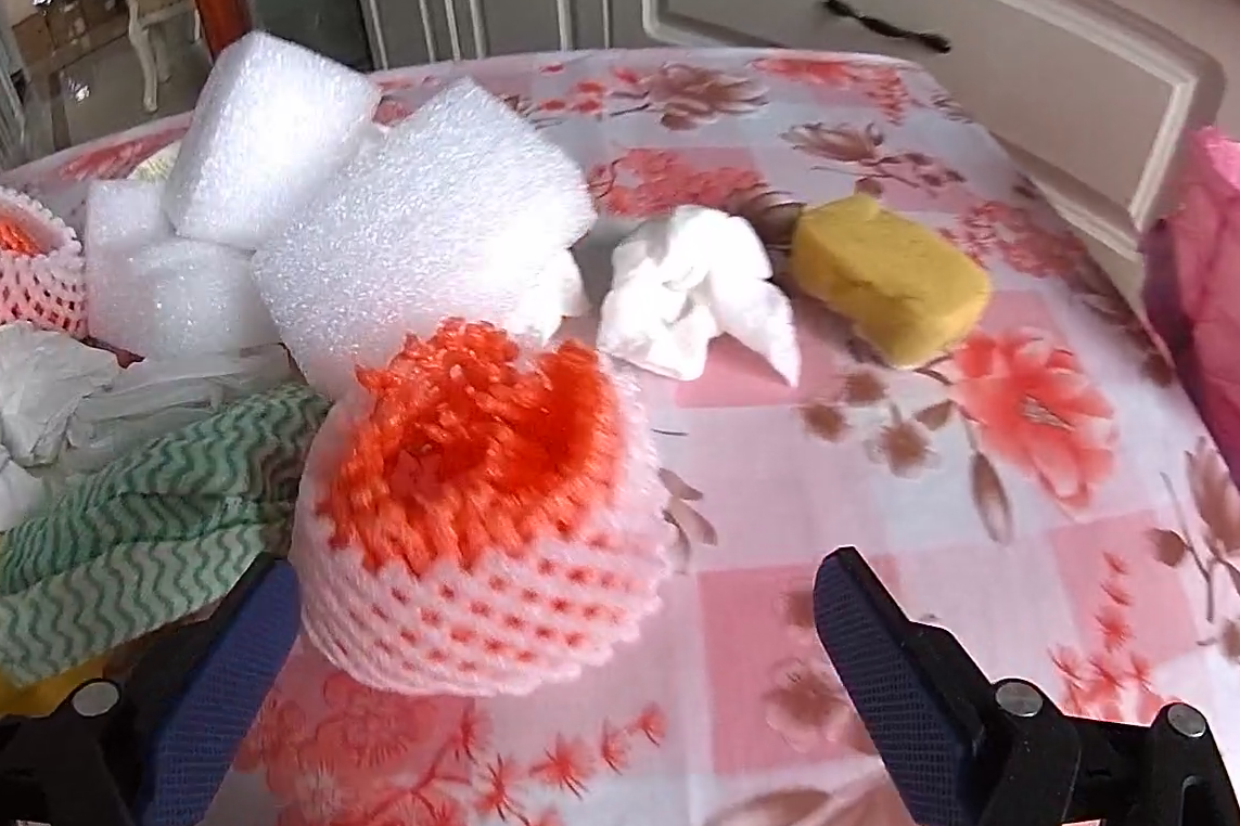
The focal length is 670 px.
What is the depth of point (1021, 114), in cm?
43.7
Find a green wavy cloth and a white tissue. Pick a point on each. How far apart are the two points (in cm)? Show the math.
Green wavy cloth: at (151, 537), depth ≈ 14.0 cm
White tissue: at (693, 272), depth ≈ 20.3 cm
Offset across the image ≈ 15.9 cm
Depth offset = 20.3 - 14.0 = 6.3 cm
Total distance = √(offset across the image² + depth offset²) = √(15.9² + 6.3²) = 17.1 cm
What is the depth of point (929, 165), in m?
0.30
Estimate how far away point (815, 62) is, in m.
0.40
